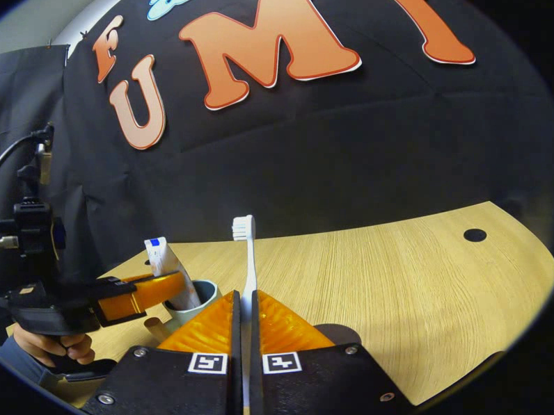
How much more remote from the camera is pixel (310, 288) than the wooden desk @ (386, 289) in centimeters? 6.9
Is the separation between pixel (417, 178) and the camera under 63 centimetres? Yes
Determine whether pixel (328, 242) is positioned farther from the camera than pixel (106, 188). No
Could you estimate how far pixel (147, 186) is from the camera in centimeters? 71.1
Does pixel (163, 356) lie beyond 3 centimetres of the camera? Yes
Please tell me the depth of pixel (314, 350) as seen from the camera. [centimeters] 7.4
